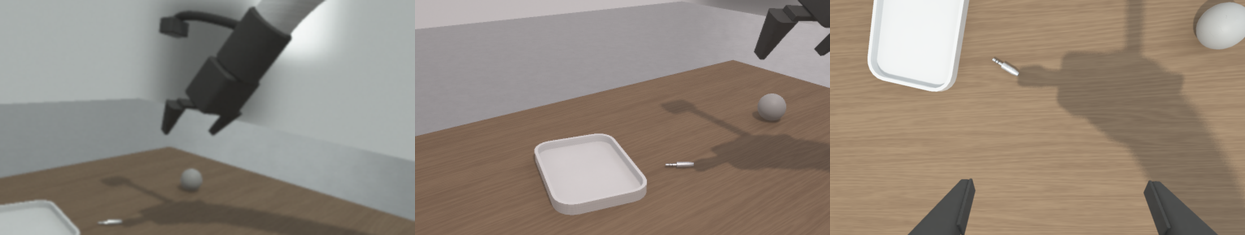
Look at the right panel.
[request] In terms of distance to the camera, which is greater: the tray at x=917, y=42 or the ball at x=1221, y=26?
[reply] the tray
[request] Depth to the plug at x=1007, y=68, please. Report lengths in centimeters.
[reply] 28.3 centimeters
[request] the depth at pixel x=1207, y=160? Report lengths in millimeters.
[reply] 276 millimeters
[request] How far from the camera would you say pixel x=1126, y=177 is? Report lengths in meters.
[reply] 0.289 meters
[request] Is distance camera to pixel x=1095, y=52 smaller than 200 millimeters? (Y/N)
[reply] N
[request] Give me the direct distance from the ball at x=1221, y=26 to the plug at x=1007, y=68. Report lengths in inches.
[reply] 8.3 inches
